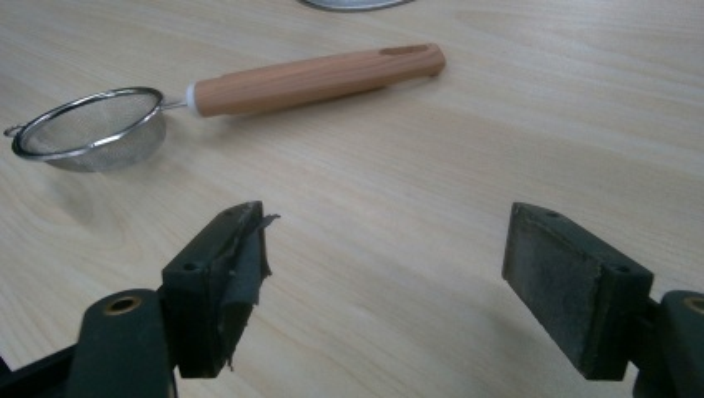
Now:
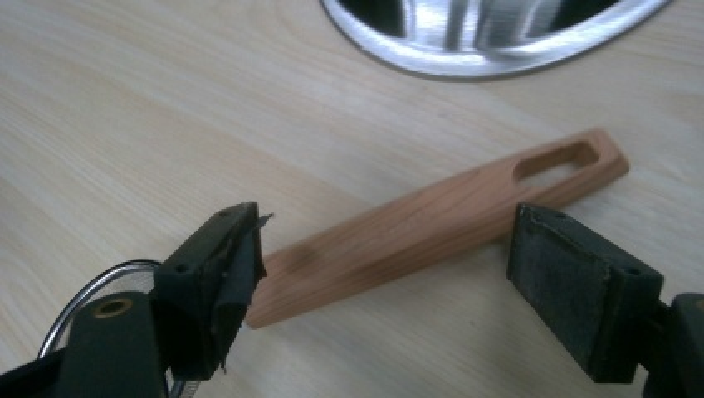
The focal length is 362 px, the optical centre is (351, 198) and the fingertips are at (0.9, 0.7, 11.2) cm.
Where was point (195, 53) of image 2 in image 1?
[199, 8]
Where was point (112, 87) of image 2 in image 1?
[132, 27]
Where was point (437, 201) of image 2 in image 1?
[338, 63]
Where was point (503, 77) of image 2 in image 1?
[377, 8]
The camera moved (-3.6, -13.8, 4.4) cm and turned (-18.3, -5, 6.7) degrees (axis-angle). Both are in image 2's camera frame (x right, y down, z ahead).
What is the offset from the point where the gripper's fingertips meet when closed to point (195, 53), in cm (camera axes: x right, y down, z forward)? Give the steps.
Match in image 1: (199, 8)
Lens distortion: small
Corrected for the turn = (199, 8) rotated by (18.3, 5, -6.7) degrees = (169, -139)
Parallax in y = -139 - 53 = -192 px
Pixels from centre = -139 - 198 = -337 px
Depth = (focal length × move down - pixels from centre × move ahead) / parallax = (362 × (-13.8) - (-337) × 4.4) / (-192) = (-4995.6 - (-1482.8)) / (-192) = -3512.8 / (-192) = 18.3 cm
Right of the camera = (x - centre x) × depth / focal length = (195 - 351) × 18.3 / 362 = -7.9 cm
Down from the camera = (y - centre y) × depth / focal length = (53 - 198) × 18.3 / 362 = -7.3 cm
Offset = (right, down, depth) - fingertips = (-7.9, -7.3, 18.3) - (0.9, 0.7, 11.2) = (-8.8, -8.0, 7.1) cm
Between the fingers? no
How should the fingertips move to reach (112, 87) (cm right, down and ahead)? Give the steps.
Match in image 1: (132, 27)
Lens distortion: small
Corrected for the turn = (132, 27) rotated by (18.3, 5, -6.7) degrees = (103, -97)
Parallax in y = -97 - 87 = -184 px
Pixels from centre = -97 - 198 = -295 px
Depth = (focal length × move down - pixels from centre × move ahead) / parallax = (362 × (-13.8) - (-295) × 4.4) / (-184) = (-4995.6 - (-1298)) / (-184) = -3697.6 / (-184) = 20.1 cm
Right of the camera ≈ -13.4 cm
Down from the camera ≈ -6.3 cm
Offset = (right, down, depth) - fingertips = (-13.4, -6.3, 20.1) - (0.9, 0.7, 11.2) = (-14.3, -7.0, 8.9) cm
Between the fingers? no
